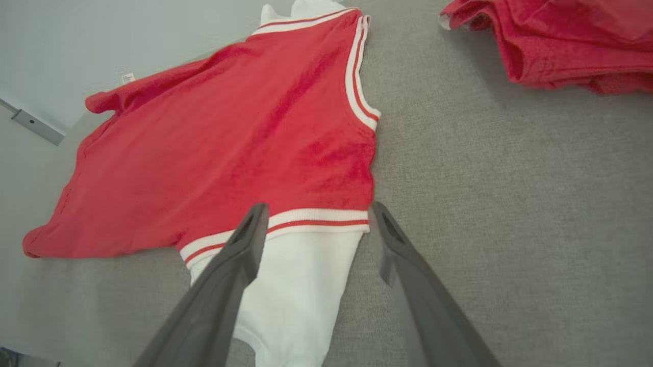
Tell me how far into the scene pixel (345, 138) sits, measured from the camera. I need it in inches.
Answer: approximately 7.6 inches
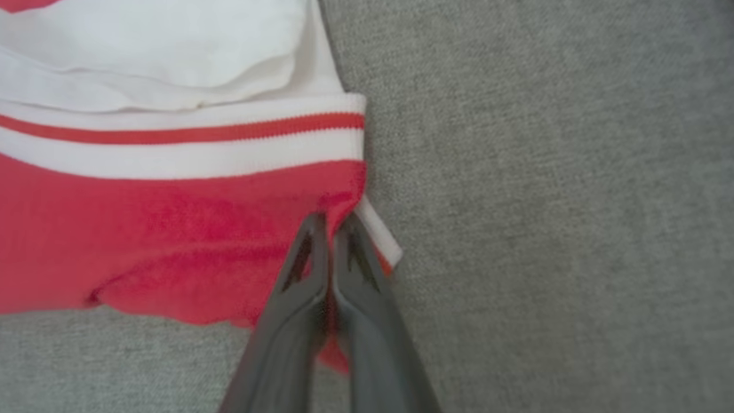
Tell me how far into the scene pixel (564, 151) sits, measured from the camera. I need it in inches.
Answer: approximately 3.6 inches
